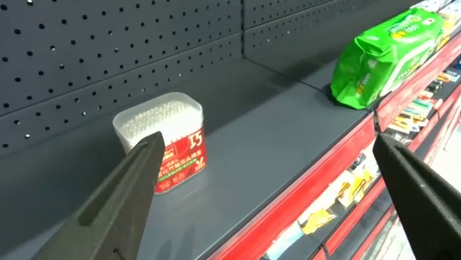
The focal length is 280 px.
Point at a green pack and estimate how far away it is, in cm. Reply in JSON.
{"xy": [384, 54], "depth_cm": 37.6}
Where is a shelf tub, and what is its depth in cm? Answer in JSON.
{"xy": [183, 154], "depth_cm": 31.1}
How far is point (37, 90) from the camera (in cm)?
38.6
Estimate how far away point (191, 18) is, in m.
0.508
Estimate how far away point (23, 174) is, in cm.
36.1
